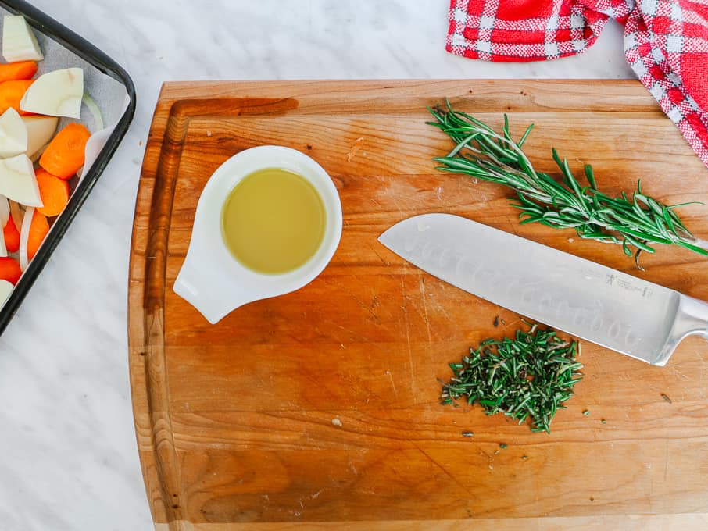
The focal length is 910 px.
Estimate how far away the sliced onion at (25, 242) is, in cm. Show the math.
Edge pixels: (29, 206), (22, 272)
Actual span ≈ 4.1 cm
Span in pixels = √((29 − 22)² + (272 − 206)²) = 66 px
Distance = focal length × actual span / span in pixels = 910 × 4.1 / 66 = 56.5 cm
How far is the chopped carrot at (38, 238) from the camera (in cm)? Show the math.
Edge pixels: (40, 213), (29, 260)
Actual span ≈ 3.0 cm
Span in pixels = √((40 − 29)² + (260 − 213)²) = 48 px
Distance = focal length × actual span / span in pixels = 910 × 3.0 / 48 = 56.9 cm
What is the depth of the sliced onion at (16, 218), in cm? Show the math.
Edge pixels: (17, 202), (18, 230)
Actual span ≈ 1.7 cm
Span in pixels = √((18 − 17)² + (230 − 202)²) = 28 px
Distance = focal length × actual span / span in pixels = 910 × 1.7 / 28 = 55.2 cm
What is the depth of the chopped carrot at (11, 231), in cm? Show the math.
Edge pixels: (10, 215), (13, 252)
Actual span ≈ 2.3 cm
Span in pixels = √((13 − 10)² + (252 − 215)²) = 37 px
Distance = focal length × actual span / span in pixels = 910 × 2.3 / 37 = 56.6 cm
